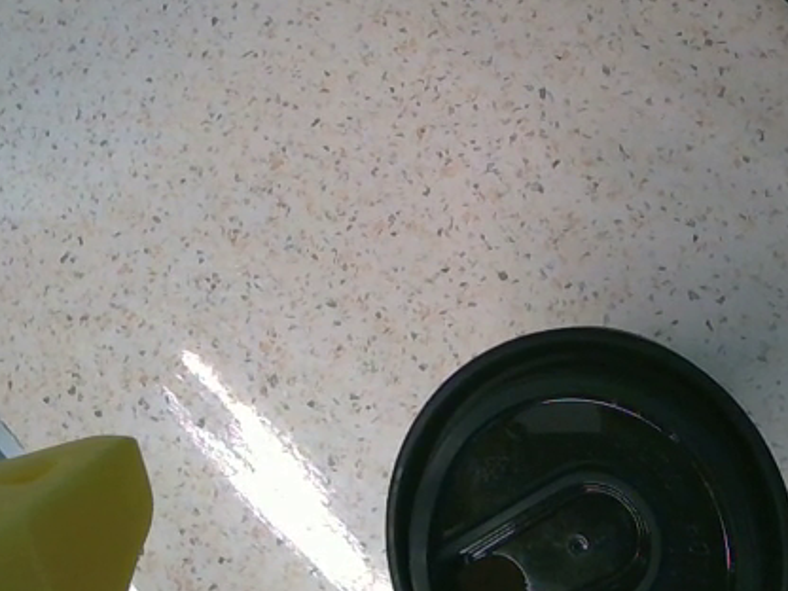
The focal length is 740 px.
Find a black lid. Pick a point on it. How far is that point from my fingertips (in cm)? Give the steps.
Where the fingertips would meet: pixel (498, 472), depth ~ 9.3 cm
Black lid: pixel (588, 493), depth ~ 15.3 cm
Forward = object depth - fingertip depth = 15.3 - 9.3 = 6.0 cm
Right of the fingertips ~ 1.9 cm
Down from the fingertips ~ 2.7 cm
Straight-line distance = sqrt(forward**2 + right**2 + down**2) = sqrt(6.0**2 + 1.9**2 + 2.7**2) = 6.8 cm
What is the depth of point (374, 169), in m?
0.305
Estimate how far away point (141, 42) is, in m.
0.341
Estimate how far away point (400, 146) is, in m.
0.305
